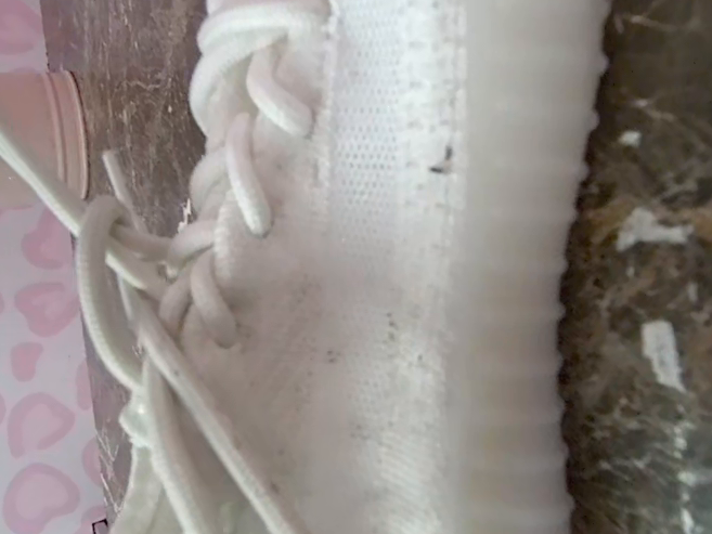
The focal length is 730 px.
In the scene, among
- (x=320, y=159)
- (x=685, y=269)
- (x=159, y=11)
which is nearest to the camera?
(x=685, y=269)

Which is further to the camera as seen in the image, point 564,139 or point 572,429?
point 572,429

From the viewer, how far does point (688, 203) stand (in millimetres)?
114

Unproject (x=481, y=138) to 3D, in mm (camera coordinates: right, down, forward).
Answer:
(21, -19, 120)

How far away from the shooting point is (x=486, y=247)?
0.123 metres

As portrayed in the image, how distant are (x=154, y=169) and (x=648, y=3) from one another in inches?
12.35

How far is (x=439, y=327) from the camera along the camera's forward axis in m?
0.125

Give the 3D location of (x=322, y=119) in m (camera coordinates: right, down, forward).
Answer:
(-0.006, -0.025, 0.137)

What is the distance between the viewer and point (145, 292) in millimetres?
137

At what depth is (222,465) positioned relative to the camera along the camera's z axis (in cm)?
12.4

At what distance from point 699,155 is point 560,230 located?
0.025 metres

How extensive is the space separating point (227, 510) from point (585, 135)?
86 millimetres

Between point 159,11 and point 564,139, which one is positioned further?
point 159,11

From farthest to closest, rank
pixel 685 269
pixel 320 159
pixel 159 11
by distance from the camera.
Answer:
pixel 159 11 > pixel 320 159 > pixel 685 269

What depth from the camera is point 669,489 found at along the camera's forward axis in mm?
123

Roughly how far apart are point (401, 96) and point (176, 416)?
6.4 centimetres

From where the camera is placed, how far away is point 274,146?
0.136 metres

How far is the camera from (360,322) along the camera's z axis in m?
0.134

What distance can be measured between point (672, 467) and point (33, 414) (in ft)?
2.420

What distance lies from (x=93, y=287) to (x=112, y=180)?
0.339 metres

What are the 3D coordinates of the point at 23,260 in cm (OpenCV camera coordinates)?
(-32.8, -0.4, 73.0)

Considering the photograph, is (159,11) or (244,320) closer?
(244,320)

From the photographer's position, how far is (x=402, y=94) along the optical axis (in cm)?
12.7
